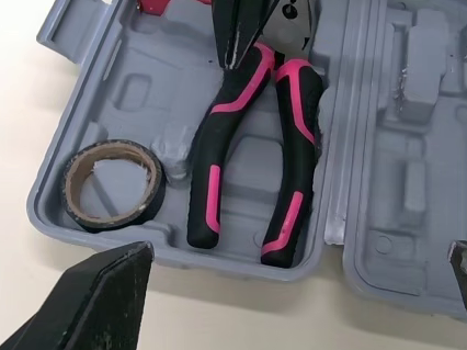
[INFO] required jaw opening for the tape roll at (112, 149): 42 mm
